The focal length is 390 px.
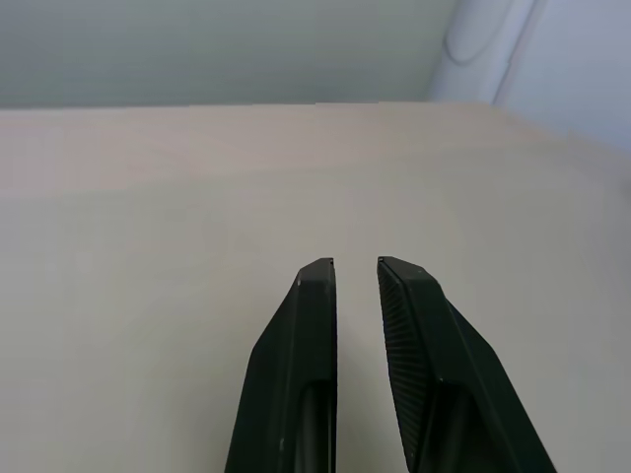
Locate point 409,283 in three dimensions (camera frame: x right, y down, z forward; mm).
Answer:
(18, 9, 76)

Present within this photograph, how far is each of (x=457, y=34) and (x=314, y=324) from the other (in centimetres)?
101.7

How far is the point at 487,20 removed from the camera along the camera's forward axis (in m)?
0.85

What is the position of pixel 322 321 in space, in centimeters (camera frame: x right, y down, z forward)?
(0.1, 1.4, 6.7)

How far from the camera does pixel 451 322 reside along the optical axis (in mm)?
68

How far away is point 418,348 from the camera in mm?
64

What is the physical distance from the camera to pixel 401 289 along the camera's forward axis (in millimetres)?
75

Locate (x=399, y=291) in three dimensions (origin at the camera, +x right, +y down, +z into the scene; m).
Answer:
(0.016, 0.010, 0.076)

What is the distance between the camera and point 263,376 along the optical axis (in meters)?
0.06

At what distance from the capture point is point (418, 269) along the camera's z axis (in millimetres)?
84

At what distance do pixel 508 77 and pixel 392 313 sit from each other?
0.94 m

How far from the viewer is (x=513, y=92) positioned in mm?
849

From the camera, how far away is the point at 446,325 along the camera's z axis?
0.220ft

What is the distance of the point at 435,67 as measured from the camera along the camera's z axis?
3.087 feet
